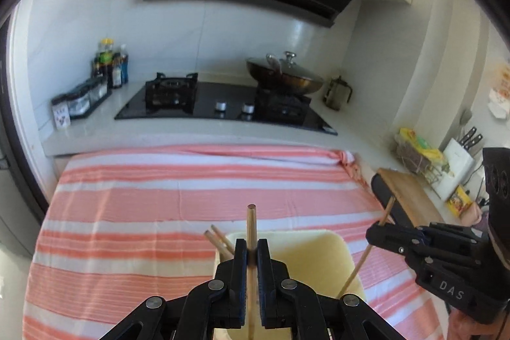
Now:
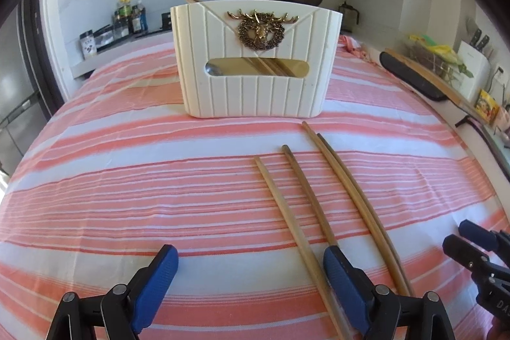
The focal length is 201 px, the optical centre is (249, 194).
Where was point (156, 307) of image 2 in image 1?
on the gripper
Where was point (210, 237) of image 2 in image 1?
out of view
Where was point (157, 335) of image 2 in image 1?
out of view
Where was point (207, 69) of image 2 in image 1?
out of view
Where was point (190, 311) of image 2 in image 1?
out of view
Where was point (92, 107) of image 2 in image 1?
[97, 288]
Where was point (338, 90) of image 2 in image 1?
hidden
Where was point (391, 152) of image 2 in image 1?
out of view
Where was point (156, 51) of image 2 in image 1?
[141, 164]
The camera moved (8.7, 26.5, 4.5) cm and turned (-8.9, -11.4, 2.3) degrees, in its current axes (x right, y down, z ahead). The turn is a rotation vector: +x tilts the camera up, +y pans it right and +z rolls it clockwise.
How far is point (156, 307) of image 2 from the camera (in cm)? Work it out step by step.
Match in image 1: it moves with the camera, so can't triangulate
Estimated depth ≈ 7.6 cm
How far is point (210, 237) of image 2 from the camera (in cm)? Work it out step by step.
Match in image 1: out of view, so can't triangulate
Estimated depth ≈ 12.3 cm
